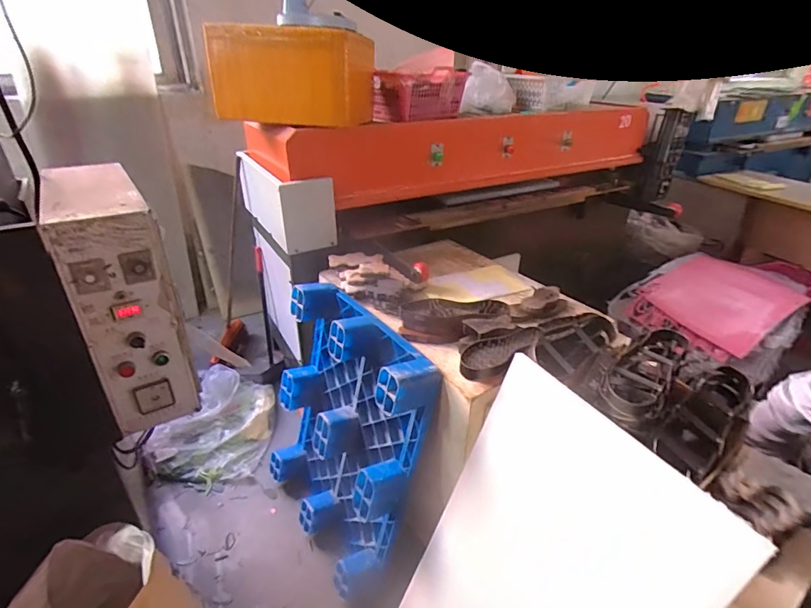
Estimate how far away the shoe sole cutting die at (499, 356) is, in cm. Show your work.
Edge pixels: (459, 362), (538, 340)
True size: about 20.5 cm
Size in the image = sqrt((538 - 459)^2 + (362 - 340)^2) = 82 px
Focal length: about 440 px
Distance from the camera = focal length * true size / size in the image = 440 * 20.5 / 82 = 110.0 cm
